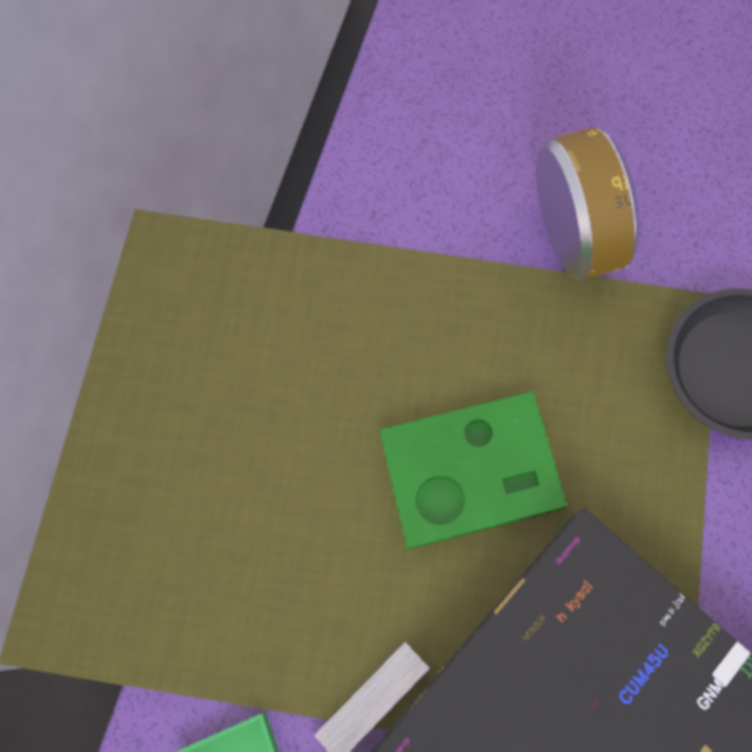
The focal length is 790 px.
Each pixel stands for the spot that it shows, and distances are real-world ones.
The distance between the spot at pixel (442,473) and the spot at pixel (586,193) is 17.7 centimetres.
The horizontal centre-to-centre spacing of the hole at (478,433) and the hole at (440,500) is 4.5 centimetres.
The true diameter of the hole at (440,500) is 2.8 centimetres.
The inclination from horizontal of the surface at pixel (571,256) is 90 degrees.
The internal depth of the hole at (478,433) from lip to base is 0.8 centimetres.
